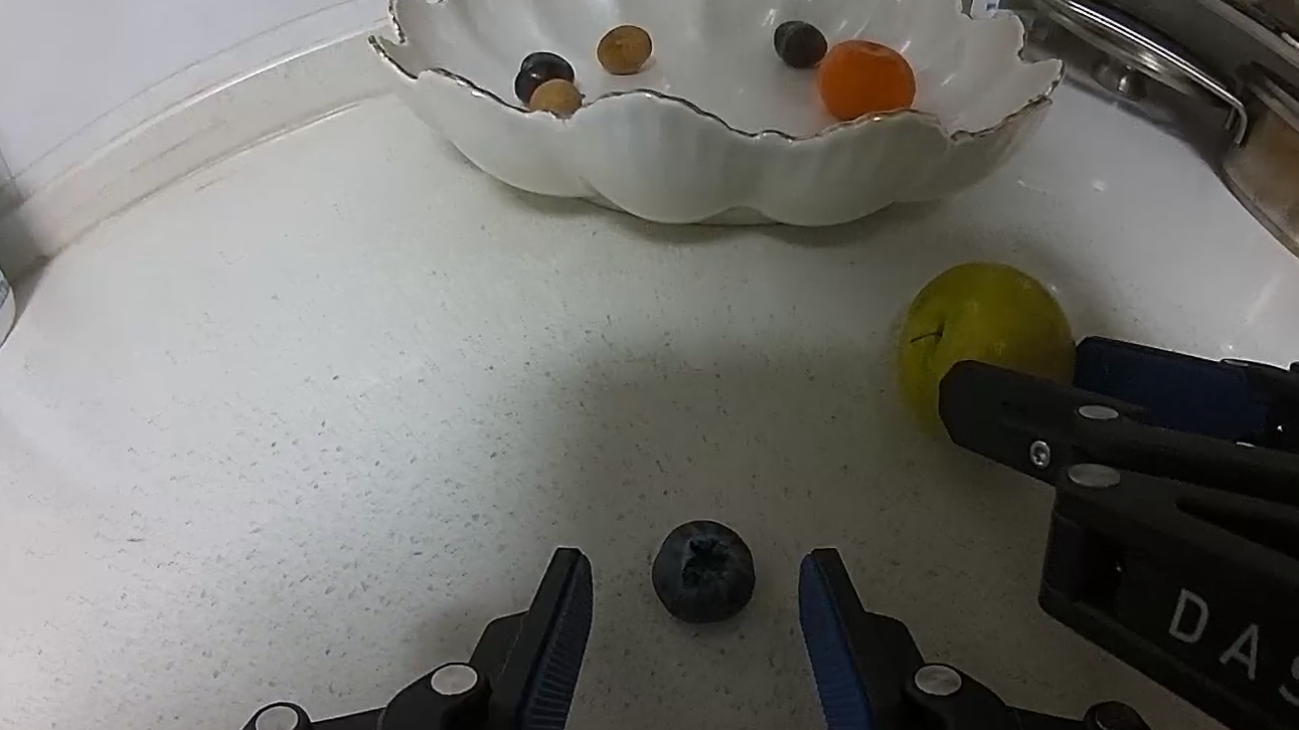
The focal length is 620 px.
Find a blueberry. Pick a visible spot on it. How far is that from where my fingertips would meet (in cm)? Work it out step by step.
Where the fingertips would meet: at (694, 567), depth: about 13.1 cm
Blueberry: at (704, 569), depth: about 12.6 cm
Forward = object depth - fingertip depth = 12.6 - 13.1 = -0.5 cm
Right of the fingertips: about 0.2 cm
Down from the fingertips: about -0.1 cm
Total distance = sqrt(forward^2 + right^2 + down^2) = sqrt((-0.5)^2 + 0.2^2 + (-0.1)^2) = 0.5 cm
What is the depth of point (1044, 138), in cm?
29.6
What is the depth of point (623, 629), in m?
0.130
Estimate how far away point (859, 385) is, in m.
0.175
